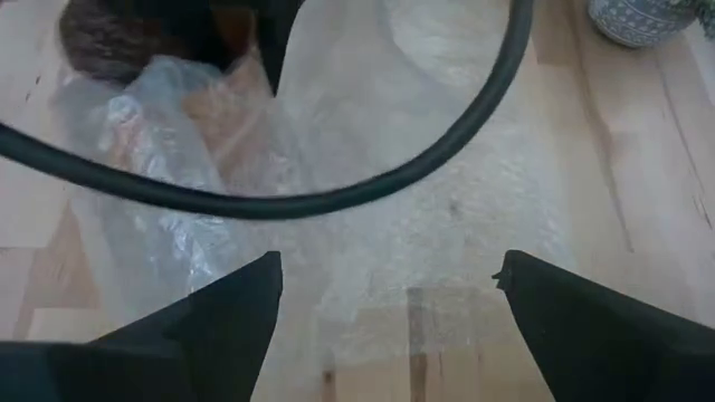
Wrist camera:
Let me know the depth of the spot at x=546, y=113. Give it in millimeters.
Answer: 316 mm
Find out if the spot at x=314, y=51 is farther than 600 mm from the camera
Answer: no
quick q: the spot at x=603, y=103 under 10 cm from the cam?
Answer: no
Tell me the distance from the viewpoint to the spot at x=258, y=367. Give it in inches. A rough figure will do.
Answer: 3 in
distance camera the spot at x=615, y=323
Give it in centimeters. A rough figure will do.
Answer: 7 cm
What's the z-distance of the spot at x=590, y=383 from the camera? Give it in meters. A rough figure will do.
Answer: 0.07 m
